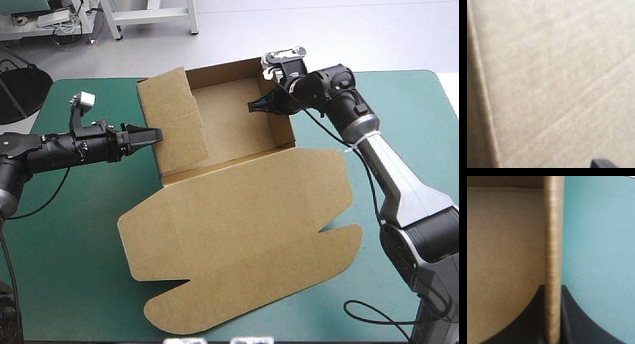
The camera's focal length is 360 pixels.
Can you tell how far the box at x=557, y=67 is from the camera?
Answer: About 13.2 cm
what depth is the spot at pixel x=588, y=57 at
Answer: About 15.4 cm
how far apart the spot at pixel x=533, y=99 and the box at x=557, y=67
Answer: About 1.8 cm
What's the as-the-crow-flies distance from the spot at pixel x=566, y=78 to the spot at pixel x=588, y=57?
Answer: About 2.0 cm
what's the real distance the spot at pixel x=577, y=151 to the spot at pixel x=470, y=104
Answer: About 6.8 cm
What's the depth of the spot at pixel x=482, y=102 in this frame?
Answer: About 9.8 cm
